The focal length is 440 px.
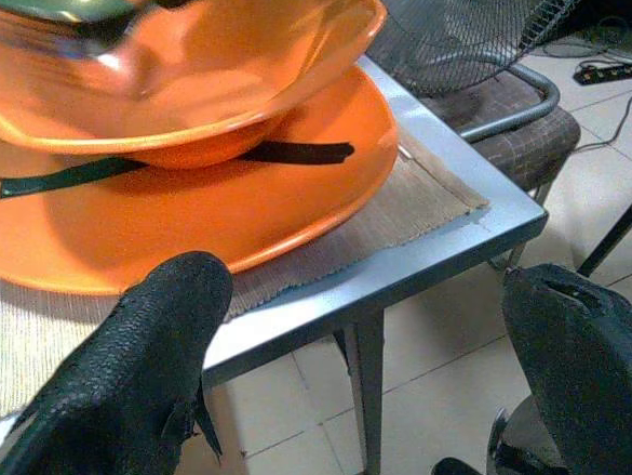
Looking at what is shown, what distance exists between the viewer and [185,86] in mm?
246

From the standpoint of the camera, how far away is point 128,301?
0.07 metres

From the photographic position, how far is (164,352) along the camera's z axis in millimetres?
70

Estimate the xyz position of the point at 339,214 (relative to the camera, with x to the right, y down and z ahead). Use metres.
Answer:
(0.010, -0.009, 0.183)

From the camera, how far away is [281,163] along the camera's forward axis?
216 mm

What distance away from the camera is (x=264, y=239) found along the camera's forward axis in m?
0.19

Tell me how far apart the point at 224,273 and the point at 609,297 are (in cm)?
7.6

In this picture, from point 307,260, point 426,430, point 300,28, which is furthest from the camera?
point 426,430

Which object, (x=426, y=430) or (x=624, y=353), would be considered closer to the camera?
(x=624, y=353)

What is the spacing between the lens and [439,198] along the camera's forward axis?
20.2 cm

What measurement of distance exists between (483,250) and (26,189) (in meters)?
0.21

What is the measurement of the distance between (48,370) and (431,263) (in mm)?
153

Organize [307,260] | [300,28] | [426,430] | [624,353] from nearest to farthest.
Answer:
[624,353]
[307,260]
[300,28]
[426,430]

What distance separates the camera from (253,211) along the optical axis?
0.20m

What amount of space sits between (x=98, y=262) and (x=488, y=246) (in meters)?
0.17

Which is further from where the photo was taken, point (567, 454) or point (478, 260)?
point (478, 260)

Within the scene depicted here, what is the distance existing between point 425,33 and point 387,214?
1.587ft

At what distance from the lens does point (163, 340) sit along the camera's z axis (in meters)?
0.07

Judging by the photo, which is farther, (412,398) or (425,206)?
(412,398)

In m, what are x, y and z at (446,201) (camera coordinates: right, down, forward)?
(0.060, -0.016, 0.200)

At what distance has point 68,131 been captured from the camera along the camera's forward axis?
0.20 metres

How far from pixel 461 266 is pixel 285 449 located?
697 millimetres

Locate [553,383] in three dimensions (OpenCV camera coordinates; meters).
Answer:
(0.044, 0.027, 0.080)
